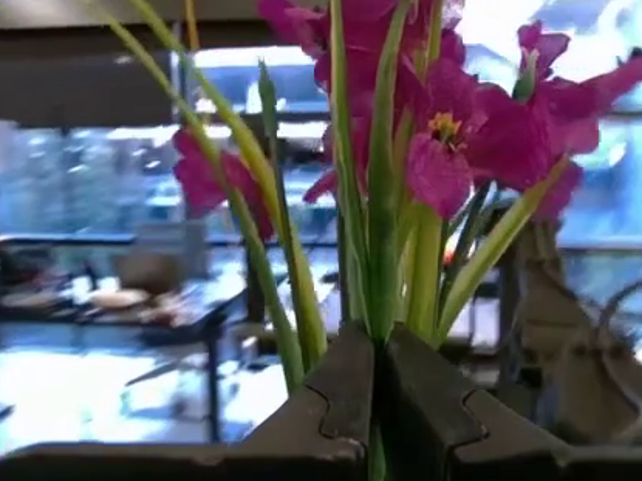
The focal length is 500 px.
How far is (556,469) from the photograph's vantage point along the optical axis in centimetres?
3.7

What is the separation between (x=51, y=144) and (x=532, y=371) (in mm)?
3359

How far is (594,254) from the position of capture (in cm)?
293.3

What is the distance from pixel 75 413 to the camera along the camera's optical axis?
8.460 feet

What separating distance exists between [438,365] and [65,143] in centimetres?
347.3

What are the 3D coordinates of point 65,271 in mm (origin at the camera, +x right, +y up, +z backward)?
(-1120, -136, -2212)

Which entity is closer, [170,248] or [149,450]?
[149,450]

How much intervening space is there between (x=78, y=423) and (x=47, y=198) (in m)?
1.43

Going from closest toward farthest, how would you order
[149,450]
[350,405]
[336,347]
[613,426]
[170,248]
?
[149,450] → [350,405] → [336,347] → [613,426] → [170,248]

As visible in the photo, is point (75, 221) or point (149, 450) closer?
point (149, 450)

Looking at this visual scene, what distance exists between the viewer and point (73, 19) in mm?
3046

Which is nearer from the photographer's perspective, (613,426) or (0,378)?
(613,426)

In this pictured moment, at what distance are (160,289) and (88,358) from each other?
1.29 m

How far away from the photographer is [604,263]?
2926 mm

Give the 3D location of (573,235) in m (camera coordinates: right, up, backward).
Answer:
(1.508, 0.028, -2.951)

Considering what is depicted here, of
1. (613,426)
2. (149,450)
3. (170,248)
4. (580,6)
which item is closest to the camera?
(149,450)

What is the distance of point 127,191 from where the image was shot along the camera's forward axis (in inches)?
123.42

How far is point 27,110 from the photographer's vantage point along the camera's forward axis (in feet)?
10.30

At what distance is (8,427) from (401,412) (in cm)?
298.5

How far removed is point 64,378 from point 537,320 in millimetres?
3155

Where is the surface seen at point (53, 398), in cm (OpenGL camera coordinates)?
(-146.7, -86.6, -273.9)

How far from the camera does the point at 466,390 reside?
69mm

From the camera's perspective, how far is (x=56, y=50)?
3.10 meters
